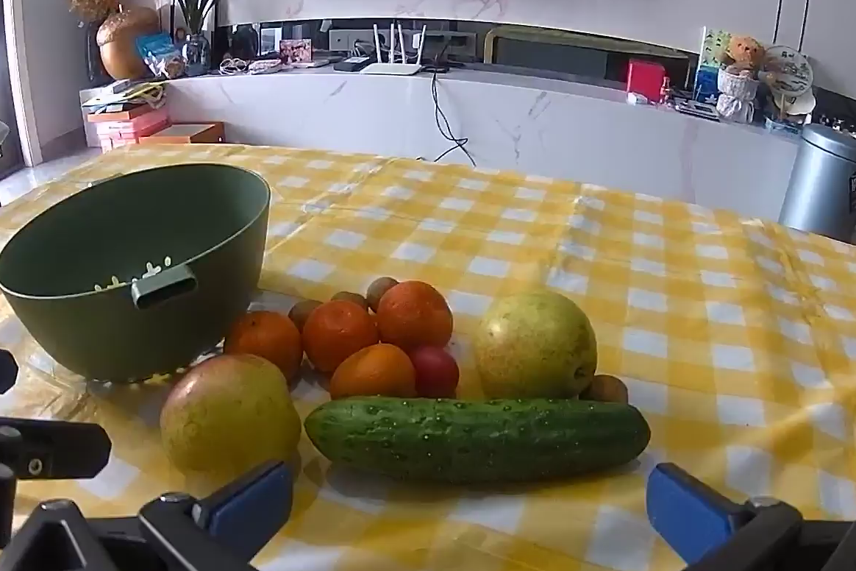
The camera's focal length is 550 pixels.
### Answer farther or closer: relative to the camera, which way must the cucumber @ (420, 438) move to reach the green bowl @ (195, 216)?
Farther.

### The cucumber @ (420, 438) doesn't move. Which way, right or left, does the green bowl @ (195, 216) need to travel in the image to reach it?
Right.

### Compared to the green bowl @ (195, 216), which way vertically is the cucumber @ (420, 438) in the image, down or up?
Down.

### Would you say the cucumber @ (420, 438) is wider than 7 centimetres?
No.

